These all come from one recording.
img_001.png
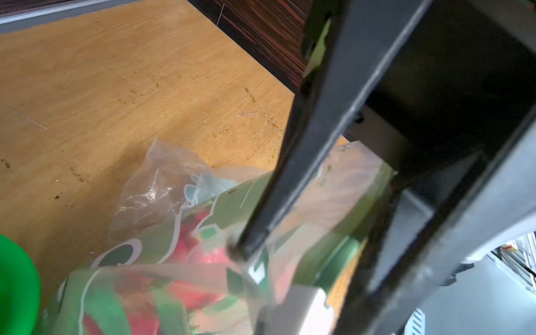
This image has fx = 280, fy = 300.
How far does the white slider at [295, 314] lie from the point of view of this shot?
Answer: 79mm.
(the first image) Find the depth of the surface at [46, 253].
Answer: 318mm.
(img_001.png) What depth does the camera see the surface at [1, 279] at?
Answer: 231mm.
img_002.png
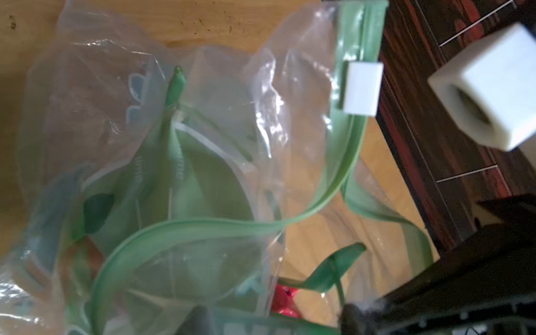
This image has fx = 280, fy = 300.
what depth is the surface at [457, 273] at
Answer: 118mm.
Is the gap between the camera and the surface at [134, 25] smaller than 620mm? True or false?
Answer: True.
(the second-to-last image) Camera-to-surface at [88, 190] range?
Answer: 371mm.
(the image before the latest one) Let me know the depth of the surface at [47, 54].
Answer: 446mm.
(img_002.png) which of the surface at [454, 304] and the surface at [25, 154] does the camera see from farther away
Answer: The surface at [25, 154].
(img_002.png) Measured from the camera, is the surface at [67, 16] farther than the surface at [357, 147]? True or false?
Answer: True.
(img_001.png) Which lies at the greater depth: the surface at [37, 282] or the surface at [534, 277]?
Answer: The surface at [534, 277].
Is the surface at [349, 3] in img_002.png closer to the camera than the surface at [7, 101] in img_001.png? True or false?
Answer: True.
